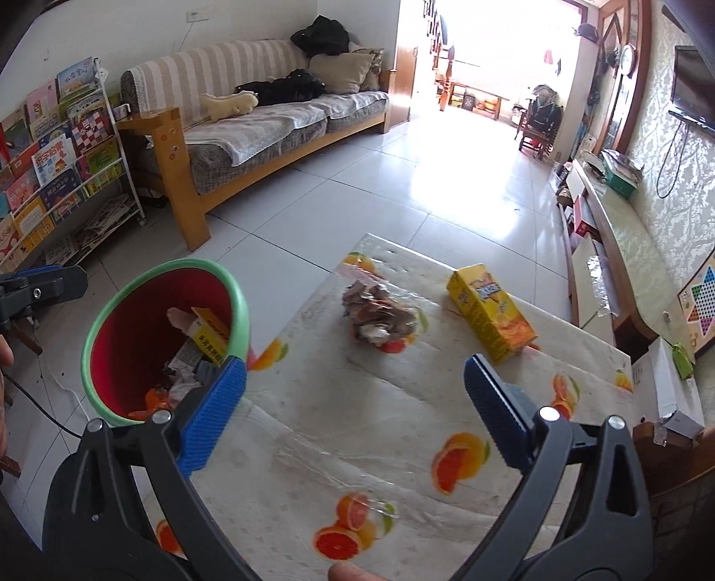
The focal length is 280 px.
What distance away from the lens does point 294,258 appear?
1.024 meters

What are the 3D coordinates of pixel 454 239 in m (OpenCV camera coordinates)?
(0.446, -0.183, 1.184)

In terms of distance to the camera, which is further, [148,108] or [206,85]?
[206,85]

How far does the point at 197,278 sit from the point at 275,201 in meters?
1.037

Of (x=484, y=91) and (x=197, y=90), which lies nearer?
(x=197, y=90)

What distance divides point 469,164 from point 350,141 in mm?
942

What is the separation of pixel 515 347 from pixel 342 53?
7.281 ft

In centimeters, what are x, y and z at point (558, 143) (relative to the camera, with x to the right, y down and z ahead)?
(222.8, -149.7, 212.2)

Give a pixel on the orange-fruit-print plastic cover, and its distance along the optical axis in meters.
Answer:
(358,425), 0.243 meters

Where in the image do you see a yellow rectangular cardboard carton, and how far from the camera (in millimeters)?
[492,313], 300 millimeters

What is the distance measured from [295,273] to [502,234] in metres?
1.029

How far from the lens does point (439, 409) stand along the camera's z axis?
25.7 centimetres

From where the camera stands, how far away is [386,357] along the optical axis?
0.974 ft

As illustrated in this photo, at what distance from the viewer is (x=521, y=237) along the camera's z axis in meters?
1.264

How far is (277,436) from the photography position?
22.7 centimetres

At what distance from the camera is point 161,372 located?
35.8 centimetres

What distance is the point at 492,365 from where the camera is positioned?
294 millimetres

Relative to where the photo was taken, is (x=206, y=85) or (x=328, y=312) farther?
(x=206, y=85)

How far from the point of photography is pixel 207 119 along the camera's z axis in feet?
3.940
